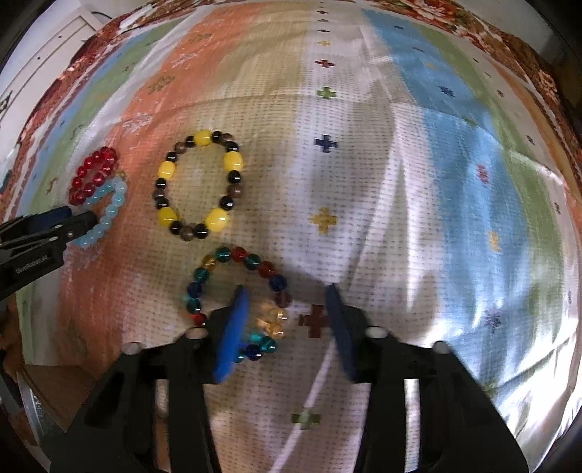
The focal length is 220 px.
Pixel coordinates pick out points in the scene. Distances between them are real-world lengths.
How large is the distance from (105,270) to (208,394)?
0.382ft

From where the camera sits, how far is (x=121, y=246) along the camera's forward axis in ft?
0.429

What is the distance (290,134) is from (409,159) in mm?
87

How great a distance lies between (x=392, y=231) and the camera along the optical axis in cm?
12.4

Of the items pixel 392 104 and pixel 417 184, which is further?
pixel 392 104

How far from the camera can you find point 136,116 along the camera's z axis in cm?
17.3

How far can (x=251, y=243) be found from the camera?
5.00 inches

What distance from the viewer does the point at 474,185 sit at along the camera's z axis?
0.426ft

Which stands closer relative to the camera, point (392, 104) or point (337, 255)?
point (337, 255)

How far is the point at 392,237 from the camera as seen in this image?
123 mm

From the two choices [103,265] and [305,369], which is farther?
[103,265]

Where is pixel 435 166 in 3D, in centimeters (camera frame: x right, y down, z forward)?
(10.7, -5.4, 13.4)

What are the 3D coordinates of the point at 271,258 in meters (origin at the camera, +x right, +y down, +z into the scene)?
(-0.010, 0.011, 0.124)

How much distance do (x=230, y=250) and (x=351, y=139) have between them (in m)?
0.111

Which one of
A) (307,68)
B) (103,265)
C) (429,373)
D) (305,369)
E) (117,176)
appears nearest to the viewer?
(429,373)

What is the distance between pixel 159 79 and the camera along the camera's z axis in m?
0.193

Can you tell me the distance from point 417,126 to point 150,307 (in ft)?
0.776

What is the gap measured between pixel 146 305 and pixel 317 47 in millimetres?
301

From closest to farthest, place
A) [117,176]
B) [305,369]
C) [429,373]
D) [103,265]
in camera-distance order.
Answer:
[429,373] < [305,369] < [103,265] < [117,176]

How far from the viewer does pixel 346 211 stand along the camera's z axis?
0.128 metres

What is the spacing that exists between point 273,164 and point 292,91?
0.080 metres

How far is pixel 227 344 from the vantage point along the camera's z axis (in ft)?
0.256

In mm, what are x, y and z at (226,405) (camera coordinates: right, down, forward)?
(-36, 95, 97)
